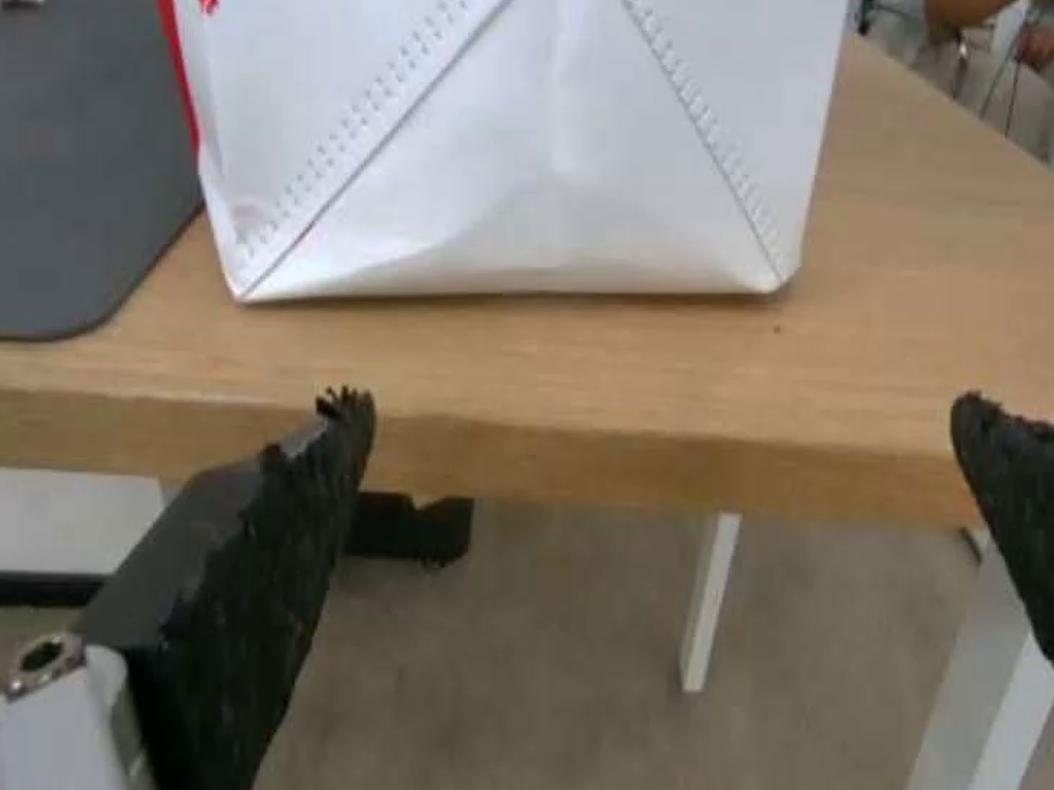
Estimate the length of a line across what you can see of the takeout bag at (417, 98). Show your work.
Real span ≈ 22.0 cm
Endpoints: (188, 98), (828, 98)
Span in pixels = 828 - 188 = 640 px
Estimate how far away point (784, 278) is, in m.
0.283
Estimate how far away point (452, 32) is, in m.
0.212
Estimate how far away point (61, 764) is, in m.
0.062
